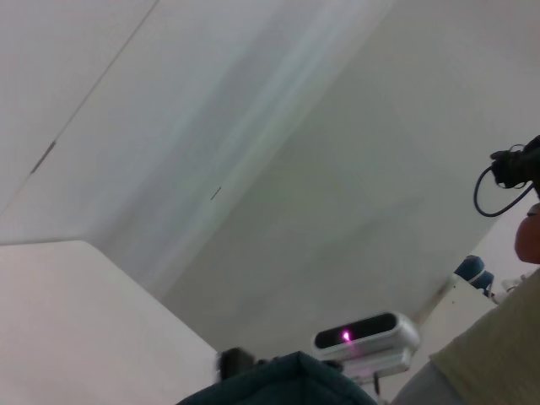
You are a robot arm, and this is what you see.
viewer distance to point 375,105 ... 1625 millimetres.
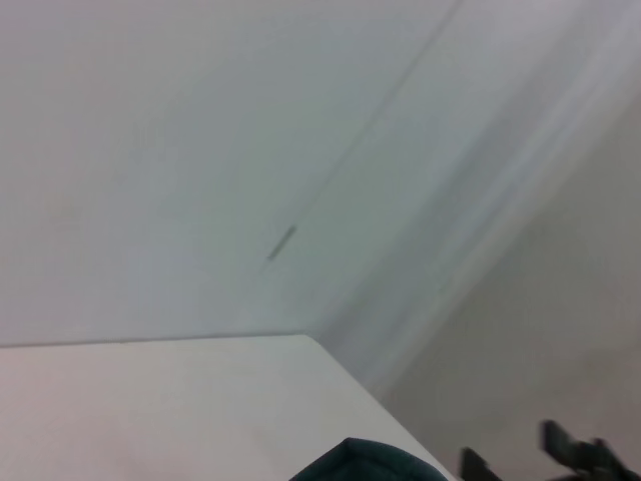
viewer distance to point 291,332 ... 769 millimetres.
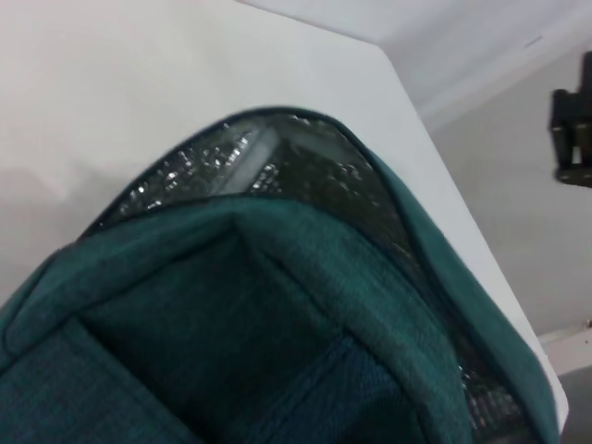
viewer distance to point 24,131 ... 304 millimetres.
